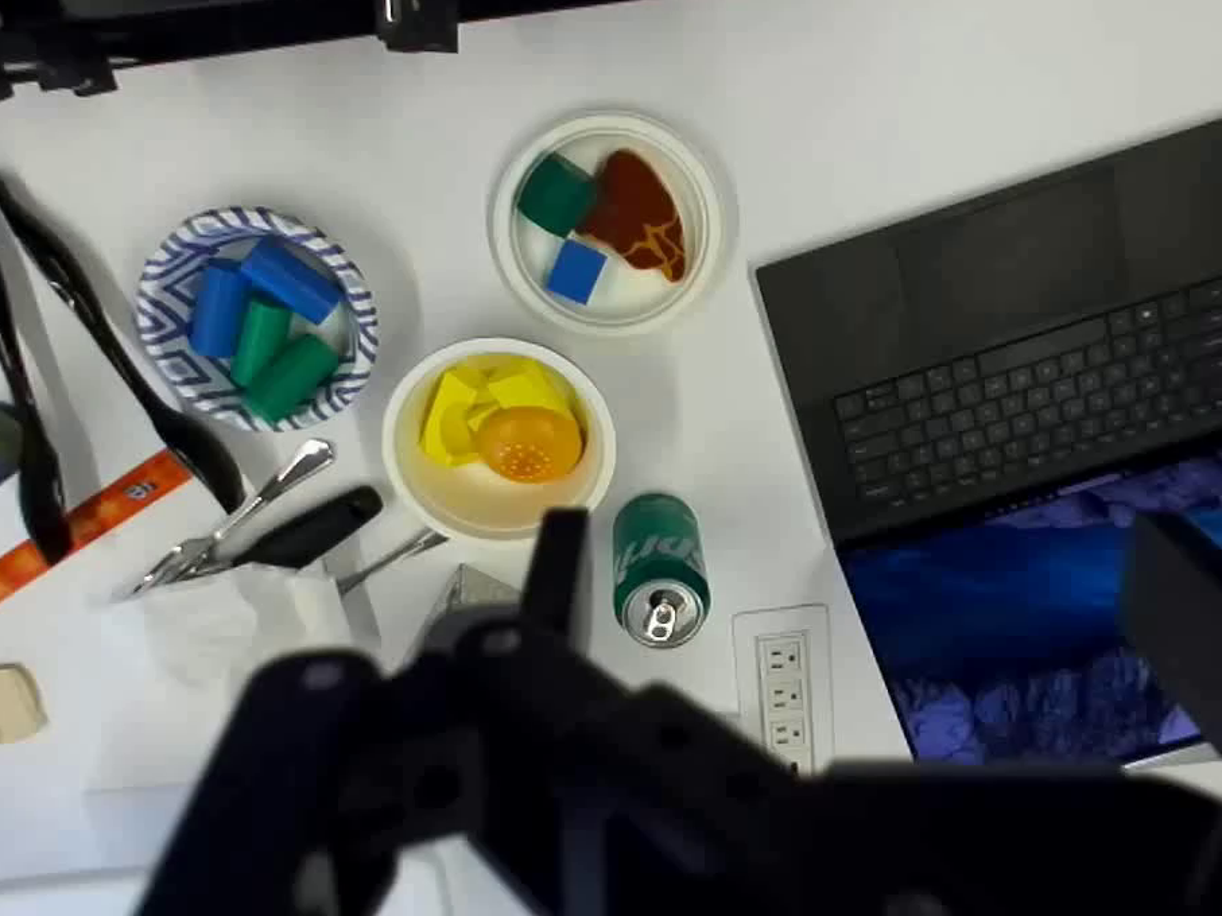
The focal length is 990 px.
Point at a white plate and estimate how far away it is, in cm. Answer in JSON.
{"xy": [635, 303], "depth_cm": 69.8}
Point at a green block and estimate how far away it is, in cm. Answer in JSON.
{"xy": [555, 194], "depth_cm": 64.2}
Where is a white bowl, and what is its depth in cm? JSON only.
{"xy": [407, 465], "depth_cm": 66.4}
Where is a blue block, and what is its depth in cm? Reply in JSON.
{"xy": [575, 271], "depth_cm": 66.9}
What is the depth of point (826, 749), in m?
0.857
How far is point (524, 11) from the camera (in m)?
0.618
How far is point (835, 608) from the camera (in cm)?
80.6
